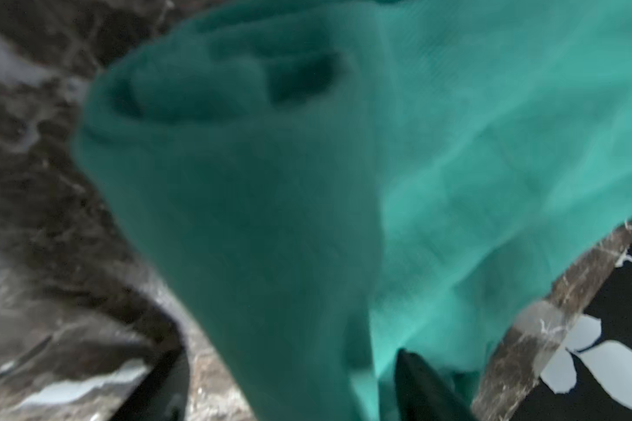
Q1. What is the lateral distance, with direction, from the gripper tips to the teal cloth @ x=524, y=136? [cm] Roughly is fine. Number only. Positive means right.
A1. 9

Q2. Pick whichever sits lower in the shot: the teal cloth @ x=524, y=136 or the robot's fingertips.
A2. the robot's fingertips

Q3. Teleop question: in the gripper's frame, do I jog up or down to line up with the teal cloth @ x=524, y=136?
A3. up

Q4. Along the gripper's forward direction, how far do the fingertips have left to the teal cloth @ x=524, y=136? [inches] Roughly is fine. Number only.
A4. 2

